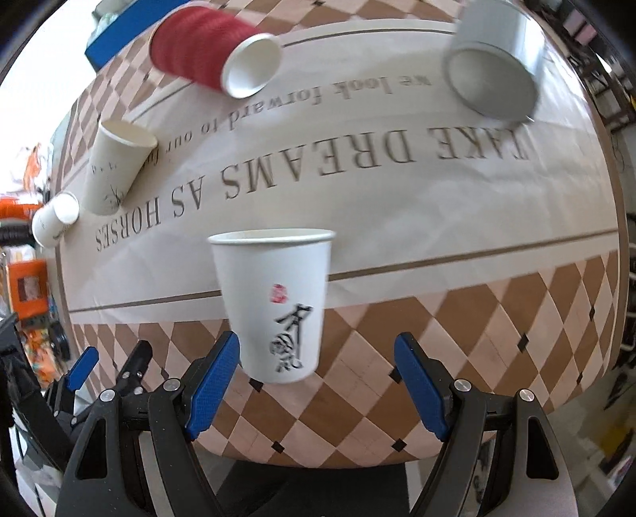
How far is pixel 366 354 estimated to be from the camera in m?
0.179

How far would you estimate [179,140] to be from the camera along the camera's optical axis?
19.1 cm

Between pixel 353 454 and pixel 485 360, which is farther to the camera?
pixel 353 454

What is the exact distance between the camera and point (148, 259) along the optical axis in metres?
0.209

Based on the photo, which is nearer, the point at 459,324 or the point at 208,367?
the point at 208,367

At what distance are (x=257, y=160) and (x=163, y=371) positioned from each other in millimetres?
244

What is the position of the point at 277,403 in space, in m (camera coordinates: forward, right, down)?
(0.198, -0.035, 0.122)

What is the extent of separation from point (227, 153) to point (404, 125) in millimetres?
147

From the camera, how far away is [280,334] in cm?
12.7

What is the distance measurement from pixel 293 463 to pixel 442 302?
0.224 meters

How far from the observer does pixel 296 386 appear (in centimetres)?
19.3

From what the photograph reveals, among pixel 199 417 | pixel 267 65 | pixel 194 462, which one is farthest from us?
pixel 267 65

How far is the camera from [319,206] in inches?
6.89

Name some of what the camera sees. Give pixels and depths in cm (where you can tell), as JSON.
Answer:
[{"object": "grass drawing", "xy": [115, 195], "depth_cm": 17.9}, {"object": "small white cup", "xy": [54, 222]}, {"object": "red cup", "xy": [214, 52]}, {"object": "grey cup", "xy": [496, 59]}]

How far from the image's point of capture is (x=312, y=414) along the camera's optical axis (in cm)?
19.3

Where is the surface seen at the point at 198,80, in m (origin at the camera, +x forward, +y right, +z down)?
(0.143, -0.100, -0.161)

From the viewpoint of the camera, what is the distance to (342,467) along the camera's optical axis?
19.5cm

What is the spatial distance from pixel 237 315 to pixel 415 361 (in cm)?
9.3
